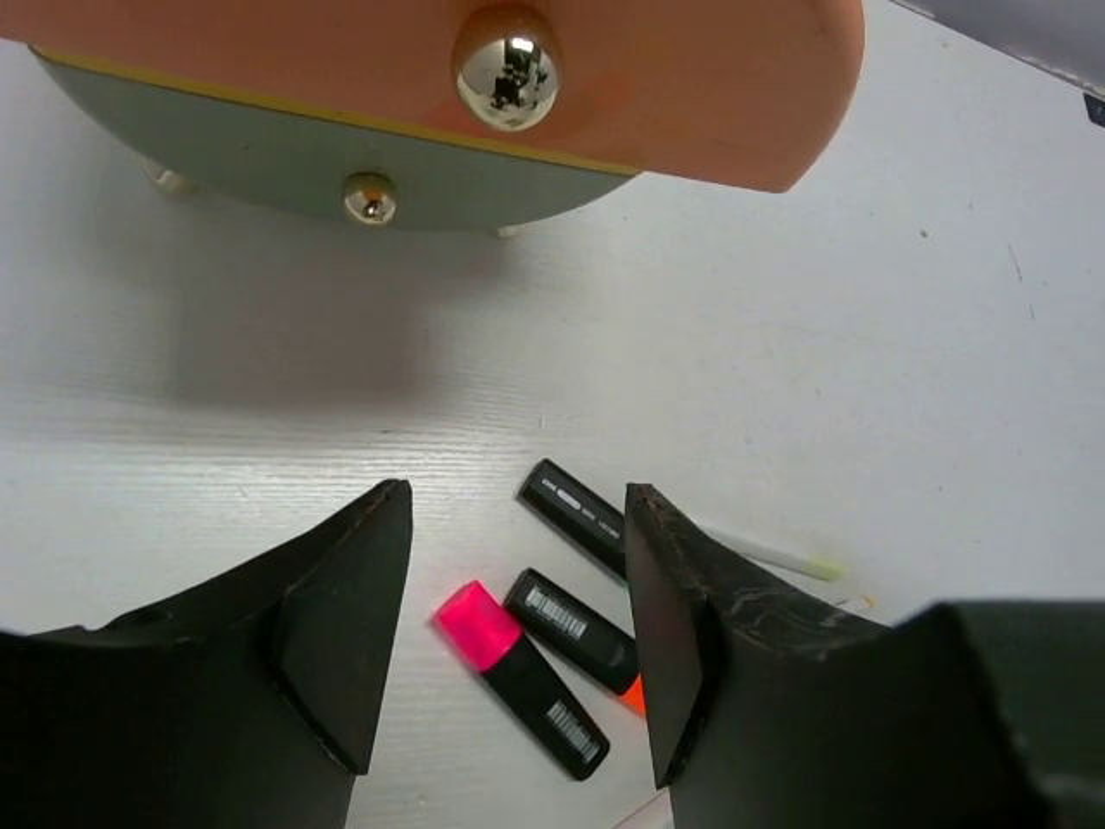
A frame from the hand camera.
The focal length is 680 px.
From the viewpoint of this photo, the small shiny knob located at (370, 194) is 27.0 centimeters away.
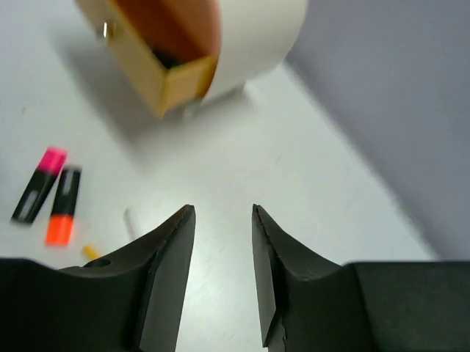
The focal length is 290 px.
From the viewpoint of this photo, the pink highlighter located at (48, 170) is 37.8 centimeters away.
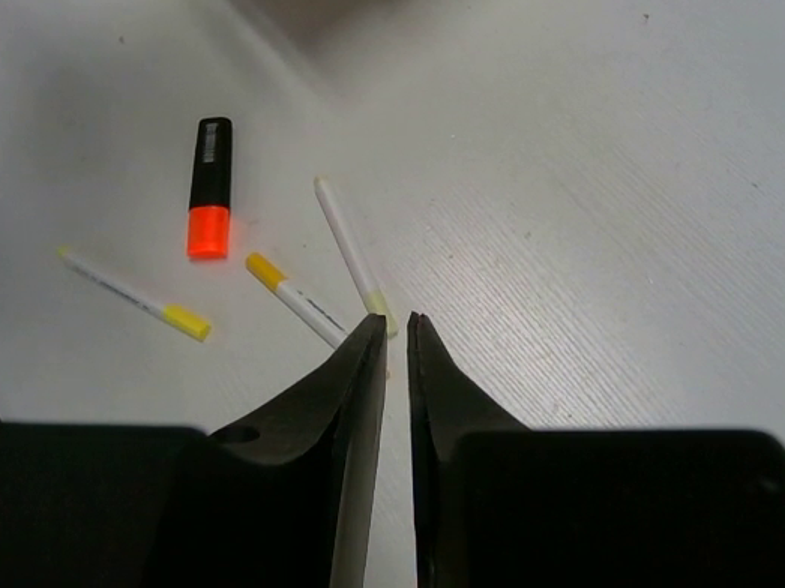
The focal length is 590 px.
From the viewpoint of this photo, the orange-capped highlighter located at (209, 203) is 39.4 centimeters away.
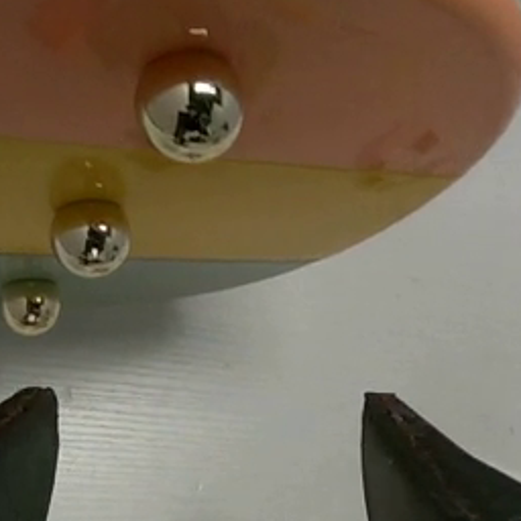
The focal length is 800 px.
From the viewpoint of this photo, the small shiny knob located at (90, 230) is 22.2 centimeters away.
